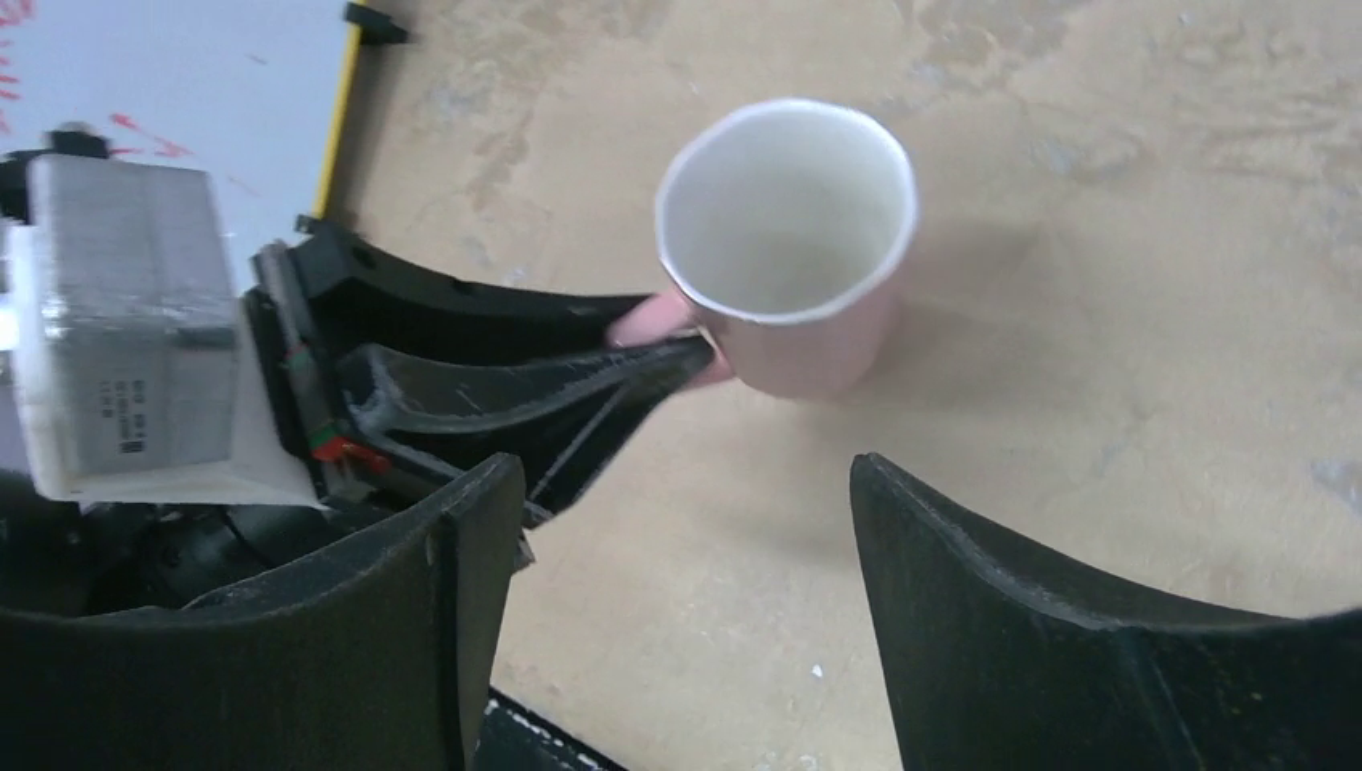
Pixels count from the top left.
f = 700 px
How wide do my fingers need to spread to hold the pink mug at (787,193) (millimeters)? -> Around 82 mm, I'd say.
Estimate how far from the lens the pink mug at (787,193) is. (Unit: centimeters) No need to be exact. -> Roughly 25 cm from the viewpoint.
